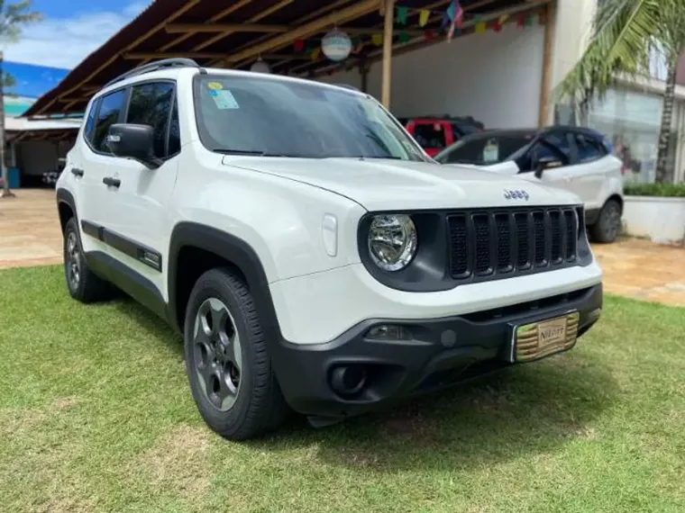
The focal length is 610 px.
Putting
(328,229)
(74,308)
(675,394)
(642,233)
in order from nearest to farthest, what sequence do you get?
1. (328,229)
2. (675,394)
3. (74,308)
4. (642,233)

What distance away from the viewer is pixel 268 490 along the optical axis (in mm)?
2498

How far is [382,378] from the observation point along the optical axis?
2.43m

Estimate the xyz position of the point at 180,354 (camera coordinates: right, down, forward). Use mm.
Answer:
(-1065, 644, 4047)

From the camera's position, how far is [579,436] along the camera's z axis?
3023mm

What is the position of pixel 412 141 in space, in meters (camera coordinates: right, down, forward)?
(0.48, -0.80, 4.26)

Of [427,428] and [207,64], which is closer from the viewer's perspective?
[427,428]

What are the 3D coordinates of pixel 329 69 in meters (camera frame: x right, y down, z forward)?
(-0.38, -5.51, 18.11)

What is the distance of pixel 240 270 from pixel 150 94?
1.81m

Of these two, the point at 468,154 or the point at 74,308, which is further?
the point at 468,154

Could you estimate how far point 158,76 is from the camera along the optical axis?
3883mm

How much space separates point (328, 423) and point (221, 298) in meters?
0.75

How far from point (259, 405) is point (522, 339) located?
1156 millimetres

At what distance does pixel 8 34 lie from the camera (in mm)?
21578

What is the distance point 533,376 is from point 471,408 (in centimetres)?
71

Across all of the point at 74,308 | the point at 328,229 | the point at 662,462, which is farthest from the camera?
the point at 74,308

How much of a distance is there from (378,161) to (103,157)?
220 centimetres

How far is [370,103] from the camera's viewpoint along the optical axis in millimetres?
4277

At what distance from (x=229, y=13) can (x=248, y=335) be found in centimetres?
1020

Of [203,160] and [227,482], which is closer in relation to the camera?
[227,482]

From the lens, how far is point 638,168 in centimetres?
1553

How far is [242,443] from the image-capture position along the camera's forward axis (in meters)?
2.84

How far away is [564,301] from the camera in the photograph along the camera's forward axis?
2896 millimetres
